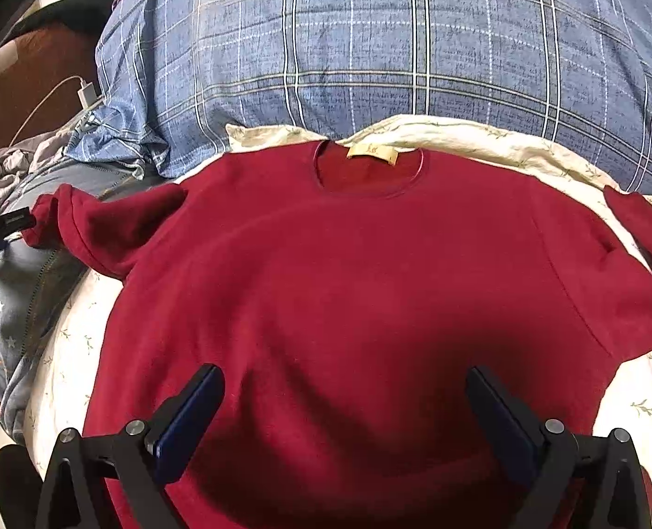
the point at (396, 457) vs the point at (408, 119) closest: the point at (396, 457)
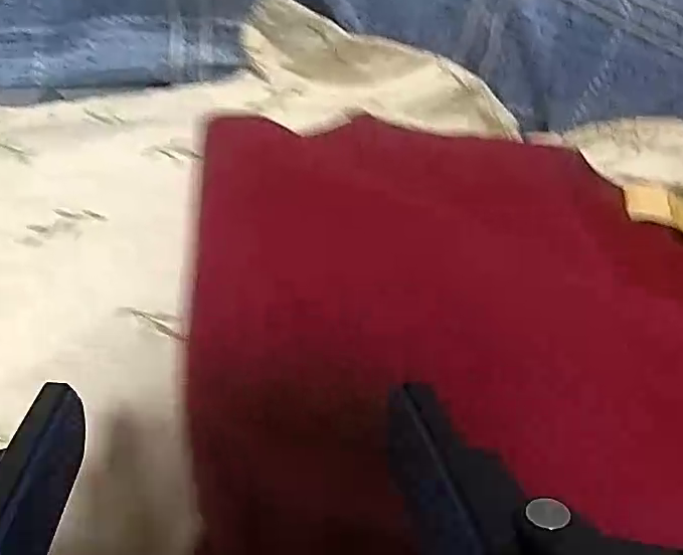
the point at (547, 520) vs the point at (67, 404) closest: the point at (547, 520)
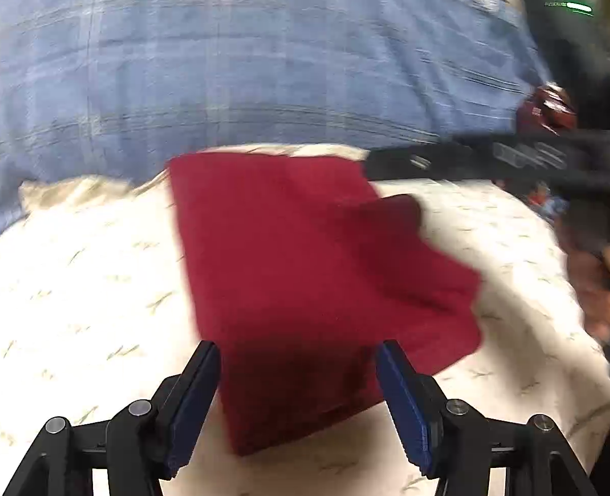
the point at (84, 301) vs the point at (146, 228) closest: the point at (84, 301)
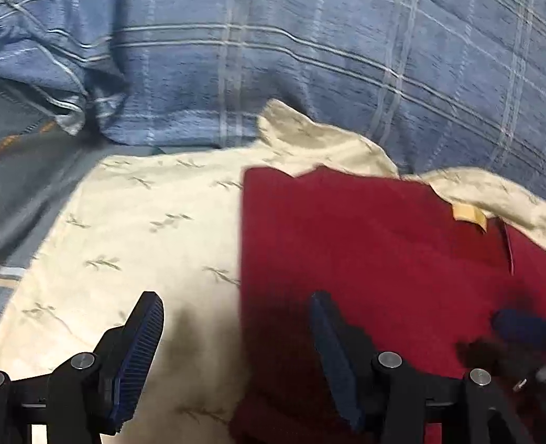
the point at (276, 215) vs the point at (152, 15) closest: the point at (276, 215)
